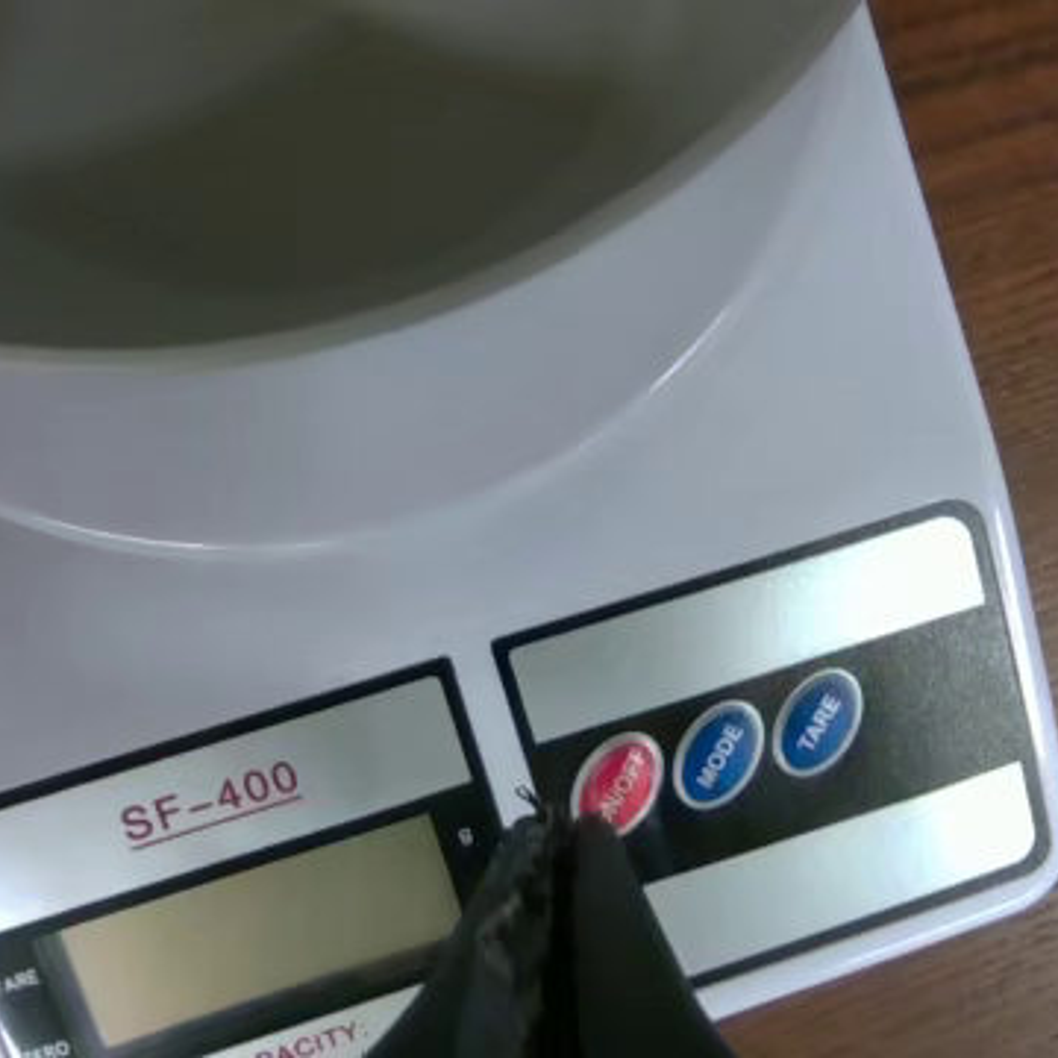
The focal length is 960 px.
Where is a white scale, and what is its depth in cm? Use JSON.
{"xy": [621, 577], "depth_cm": 12.6}
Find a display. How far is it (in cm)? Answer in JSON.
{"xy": [339, 909], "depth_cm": 12.7}
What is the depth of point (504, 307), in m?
0.11
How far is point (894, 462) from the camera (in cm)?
13.0
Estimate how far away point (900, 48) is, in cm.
15.5
